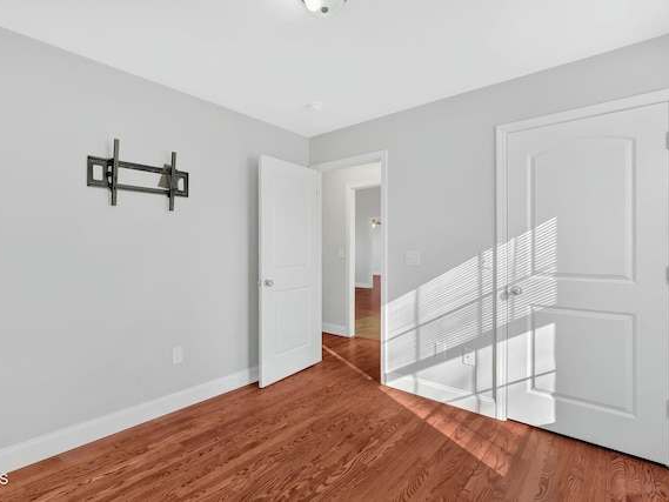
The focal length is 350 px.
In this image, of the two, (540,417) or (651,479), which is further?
(540,417)

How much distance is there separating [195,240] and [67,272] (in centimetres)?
90

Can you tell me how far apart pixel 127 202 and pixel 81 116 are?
0.58 meters

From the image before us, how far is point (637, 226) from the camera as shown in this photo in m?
2.11

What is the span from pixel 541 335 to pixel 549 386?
1.09 ft

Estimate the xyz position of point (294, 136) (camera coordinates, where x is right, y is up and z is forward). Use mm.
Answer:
(-428, 1205, 3686)

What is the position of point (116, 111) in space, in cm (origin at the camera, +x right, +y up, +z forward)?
(-148, 95, 233)

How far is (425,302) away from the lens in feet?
9.67

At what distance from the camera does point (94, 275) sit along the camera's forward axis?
221 cm

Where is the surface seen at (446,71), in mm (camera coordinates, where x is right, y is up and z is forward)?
(754, 1221, 2404)

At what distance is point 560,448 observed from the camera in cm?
222

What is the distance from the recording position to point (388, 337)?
125 inches

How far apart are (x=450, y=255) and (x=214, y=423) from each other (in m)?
2.16

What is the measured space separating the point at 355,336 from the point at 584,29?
3900mm

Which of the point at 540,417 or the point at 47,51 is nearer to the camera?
the point at 47,51

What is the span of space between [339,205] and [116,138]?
3.02m

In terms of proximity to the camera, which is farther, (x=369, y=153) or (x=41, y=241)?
(x=369, y=153)

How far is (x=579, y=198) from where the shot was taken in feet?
7.49

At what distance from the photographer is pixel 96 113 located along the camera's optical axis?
2.23 meters

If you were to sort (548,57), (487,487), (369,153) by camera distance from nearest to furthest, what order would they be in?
1. (487,487)
2. (548,57)
3. (369,153)

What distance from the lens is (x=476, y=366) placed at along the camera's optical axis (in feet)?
8.83

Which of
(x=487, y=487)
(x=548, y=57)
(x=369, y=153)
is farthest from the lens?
(x=369, y=153)

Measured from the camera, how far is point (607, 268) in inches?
86.9
